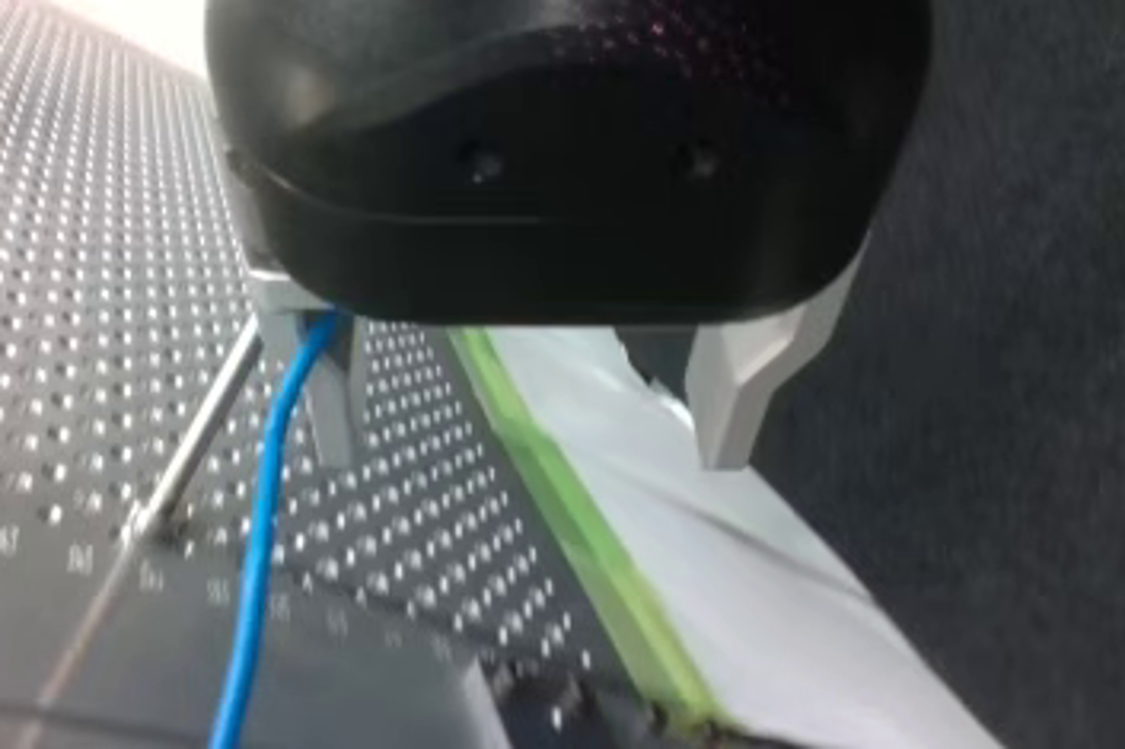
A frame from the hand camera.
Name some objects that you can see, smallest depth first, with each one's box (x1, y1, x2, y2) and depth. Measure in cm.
- metal rod: [140, 316, 261, 526], 27.4 cm
- green tape: [453, 331, 730, 724], 43.1 cm
- white sheet: [491, 328, 998, 749], 51.2 cm

